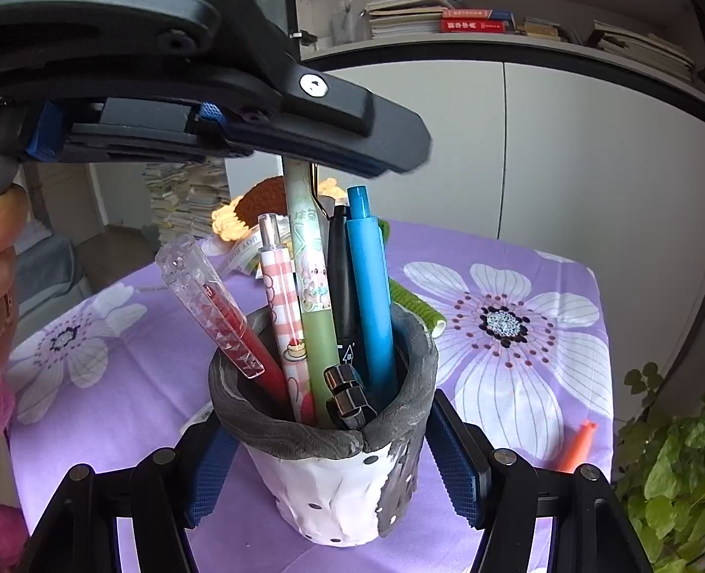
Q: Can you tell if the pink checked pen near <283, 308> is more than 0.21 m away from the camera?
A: No.
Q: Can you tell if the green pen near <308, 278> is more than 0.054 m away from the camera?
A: Yes.
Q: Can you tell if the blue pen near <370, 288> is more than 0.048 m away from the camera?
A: Yes.
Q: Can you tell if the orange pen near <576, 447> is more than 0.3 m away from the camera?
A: No.
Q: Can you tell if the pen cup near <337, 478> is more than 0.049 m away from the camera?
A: Yes.
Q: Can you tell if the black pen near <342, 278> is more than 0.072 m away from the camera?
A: Yes.
